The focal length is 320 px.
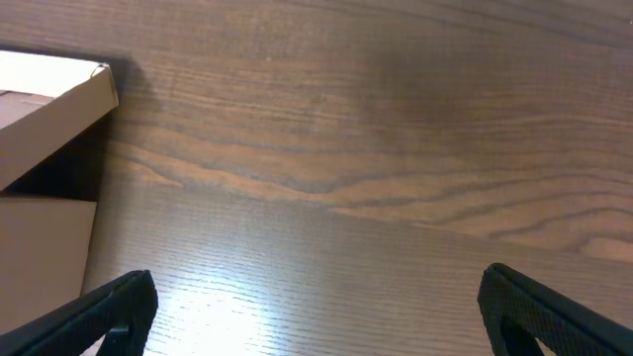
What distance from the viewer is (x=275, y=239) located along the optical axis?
29.3cm

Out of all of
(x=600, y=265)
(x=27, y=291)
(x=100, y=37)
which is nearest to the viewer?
(x=27, y=291)

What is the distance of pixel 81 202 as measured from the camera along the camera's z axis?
11.36 inches

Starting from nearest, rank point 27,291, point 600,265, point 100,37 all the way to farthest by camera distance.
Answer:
1. point 27,291
2. point 600,265
3. point 100,37

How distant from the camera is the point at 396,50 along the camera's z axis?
30.1 cm

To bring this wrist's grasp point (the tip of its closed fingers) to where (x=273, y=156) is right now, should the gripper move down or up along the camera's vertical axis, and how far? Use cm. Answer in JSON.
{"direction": "up", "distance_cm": 5.3}

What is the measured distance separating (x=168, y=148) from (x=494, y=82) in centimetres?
31.1

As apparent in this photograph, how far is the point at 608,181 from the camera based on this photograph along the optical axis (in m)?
0.281

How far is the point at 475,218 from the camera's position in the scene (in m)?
0.285

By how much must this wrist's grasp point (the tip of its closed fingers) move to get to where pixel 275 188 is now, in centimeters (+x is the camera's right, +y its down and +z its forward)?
(-3.5, -2.4, 20.3)

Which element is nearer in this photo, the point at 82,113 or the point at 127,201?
the point at 82,113

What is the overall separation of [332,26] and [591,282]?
325 mm

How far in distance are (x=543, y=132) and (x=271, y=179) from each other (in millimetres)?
251

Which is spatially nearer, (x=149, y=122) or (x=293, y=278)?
(x=293, y=278)

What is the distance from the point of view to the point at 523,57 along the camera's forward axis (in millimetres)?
294

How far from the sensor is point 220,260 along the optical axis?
0.295 m

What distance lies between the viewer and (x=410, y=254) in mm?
285

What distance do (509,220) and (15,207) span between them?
0.390m

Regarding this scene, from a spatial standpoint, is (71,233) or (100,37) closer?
(71,233)

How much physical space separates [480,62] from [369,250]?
202 millimetres

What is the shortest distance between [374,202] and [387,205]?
0.039ft

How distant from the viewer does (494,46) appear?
0.296 metres

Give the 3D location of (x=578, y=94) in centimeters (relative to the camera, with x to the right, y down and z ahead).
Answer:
(24.0, -7.5, 28.8)

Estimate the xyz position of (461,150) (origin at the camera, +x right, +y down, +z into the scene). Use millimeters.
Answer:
(134, -23, 290)

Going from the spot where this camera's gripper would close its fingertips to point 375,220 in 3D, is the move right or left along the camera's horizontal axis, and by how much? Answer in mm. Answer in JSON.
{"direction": "right", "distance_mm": 56}

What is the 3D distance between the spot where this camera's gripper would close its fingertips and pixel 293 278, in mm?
204

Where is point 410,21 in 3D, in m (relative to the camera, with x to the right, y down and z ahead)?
(0.093, -0.148, 0.303)
